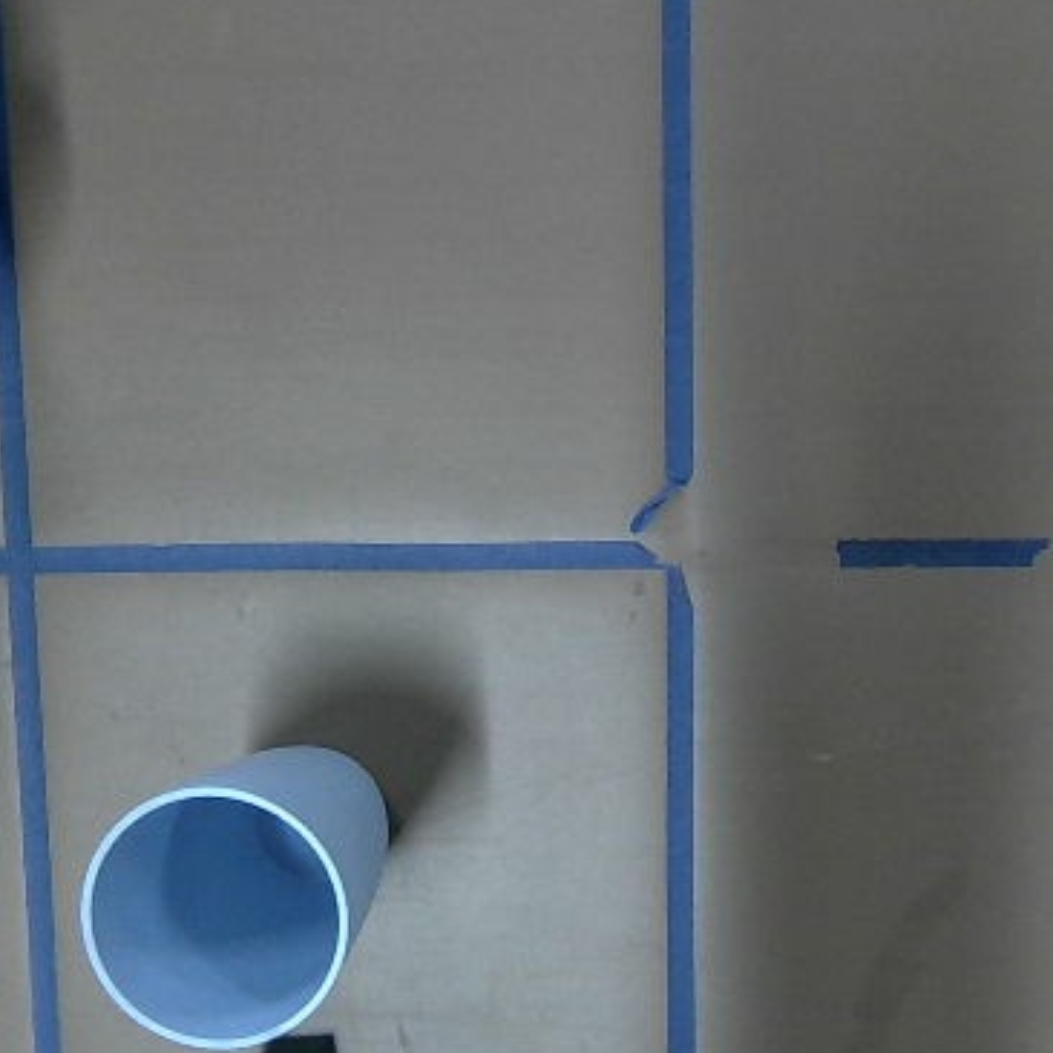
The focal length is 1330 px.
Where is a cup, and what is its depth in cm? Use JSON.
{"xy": [225, 893], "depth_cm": 46.3}
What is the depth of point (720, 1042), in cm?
49.4
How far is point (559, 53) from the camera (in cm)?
45.8
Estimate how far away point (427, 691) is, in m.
0.484
